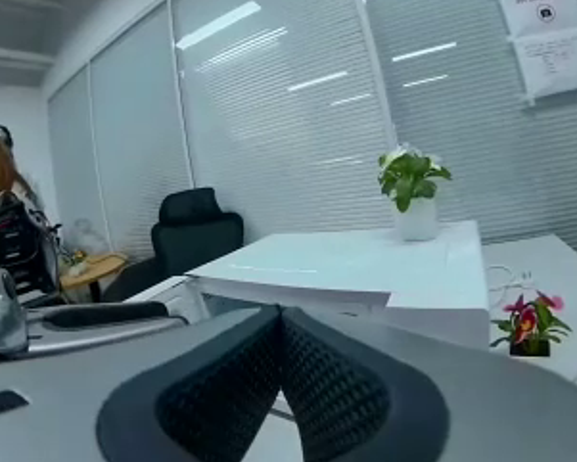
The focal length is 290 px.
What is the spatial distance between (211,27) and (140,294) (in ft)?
5.126

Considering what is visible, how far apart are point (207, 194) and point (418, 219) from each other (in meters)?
1.238

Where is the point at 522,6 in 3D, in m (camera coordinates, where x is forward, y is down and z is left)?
(0.720, -0.795, -0.928)

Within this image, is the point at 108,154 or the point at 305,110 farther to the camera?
the point at 108,154

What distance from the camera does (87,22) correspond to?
1.871m

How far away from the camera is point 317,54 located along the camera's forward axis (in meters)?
1.149

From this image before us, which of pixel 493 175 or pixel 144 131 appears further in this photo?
pixel 144 131

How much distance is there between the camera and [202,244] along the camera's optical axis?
1.509m

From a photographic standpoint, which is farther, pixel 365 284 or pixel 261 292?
pixel 261 292

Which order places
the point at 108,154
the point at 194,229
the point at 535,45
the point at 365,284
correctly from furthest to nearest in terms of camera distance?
1. the point at 108,154
2. the point at 194,229
3. the point at 535,45
4. the point at 365,284

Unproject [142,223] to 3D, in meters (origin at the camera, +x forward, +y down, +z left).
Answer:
(2.009, -0.025, 1.066)

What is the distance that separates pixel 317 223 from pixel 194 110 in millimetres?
972

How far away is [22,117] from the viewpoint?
240.4cm

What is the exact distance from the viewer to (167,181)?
1.781 meters

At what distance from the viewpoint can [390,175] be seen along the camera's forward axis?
1.437ft

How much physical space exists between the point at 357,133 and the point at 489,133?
536 mm

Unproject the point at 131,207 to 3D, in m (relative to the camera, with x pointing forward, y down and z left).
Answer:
(2.043, -0.137, 1.193)

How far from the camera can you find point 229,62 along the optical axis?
136.0 centimetres

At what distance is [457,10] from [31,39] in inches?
164.10

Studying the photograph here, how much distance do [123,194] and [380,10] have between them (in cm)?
211.8

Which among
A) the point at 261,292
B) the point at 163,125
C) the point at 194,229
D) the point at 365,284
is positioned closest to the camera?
the point at 365,284

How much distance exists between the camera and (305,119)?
126.3 centimetres

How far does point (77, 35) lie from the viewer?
198.1 centimetres
